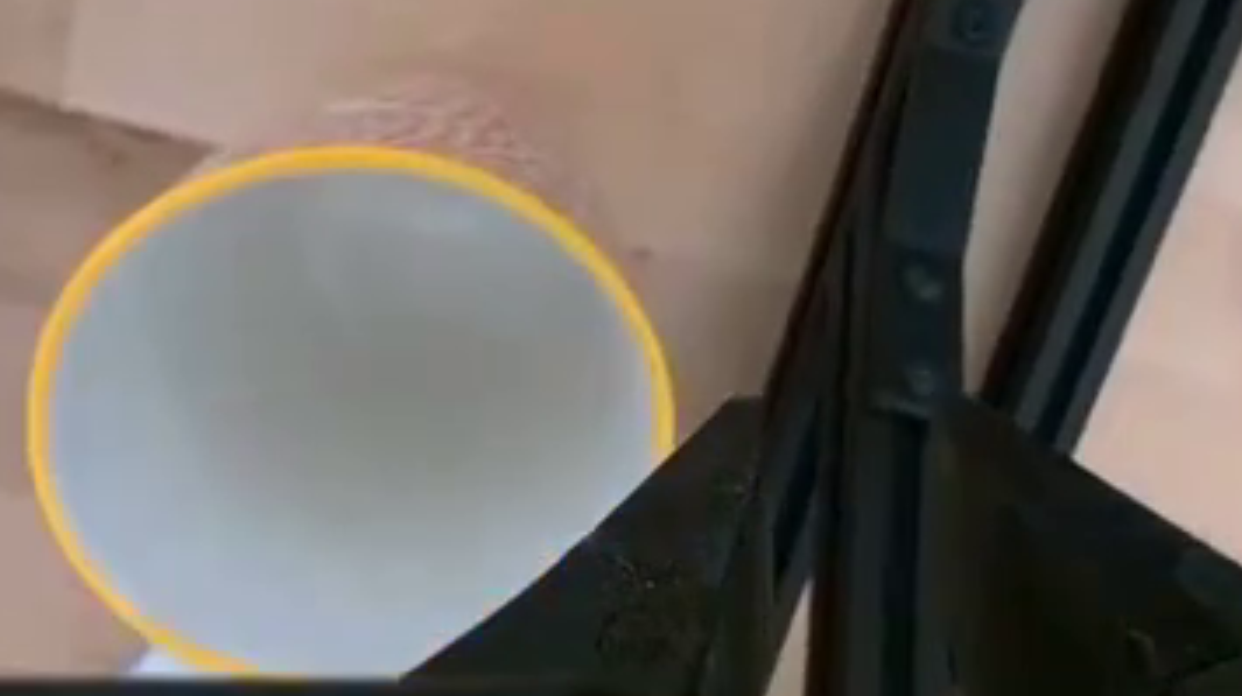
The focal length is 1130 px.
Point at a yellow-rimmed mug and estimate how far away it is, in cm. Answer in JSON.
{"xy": [309, 278], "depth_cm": 15.4}
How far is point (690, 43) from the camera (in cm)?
25.6
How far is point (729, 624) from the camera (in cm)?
7.3
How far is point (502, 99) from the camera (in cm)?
25.2
